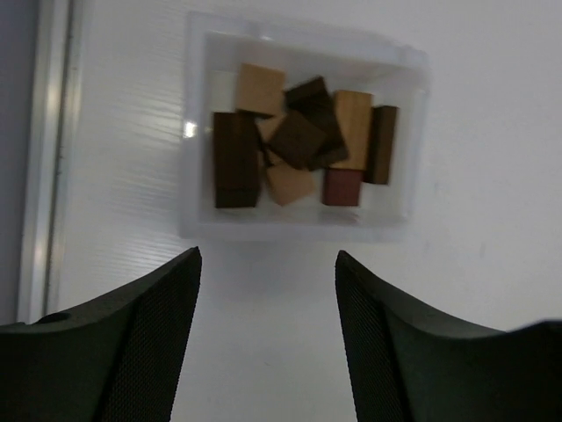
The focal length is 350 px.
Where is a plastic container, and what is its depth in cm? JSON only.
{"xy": [363, 61], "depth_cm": 27.4}
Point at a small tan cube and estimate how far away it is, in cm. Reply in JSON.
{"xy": [260, 97], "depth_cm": 23.6}
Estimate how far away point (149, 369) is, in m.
0.093
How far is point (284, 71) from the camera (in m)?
0.261
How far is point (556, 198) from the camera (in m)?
0.344
